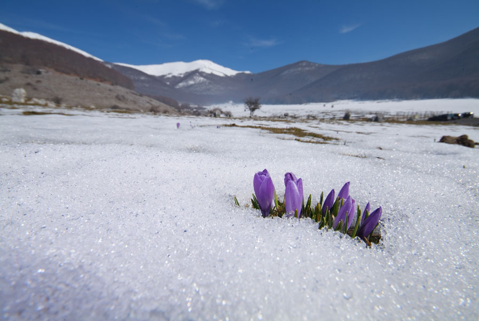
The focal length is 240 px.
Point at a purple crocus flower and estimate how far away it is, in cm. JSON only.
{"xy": [264, 191], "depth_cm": 26.3}
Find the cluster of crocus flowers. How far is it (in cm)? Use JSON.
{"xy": [319, 213], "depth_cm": 26.9}
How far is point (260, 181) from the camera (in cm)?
26.8
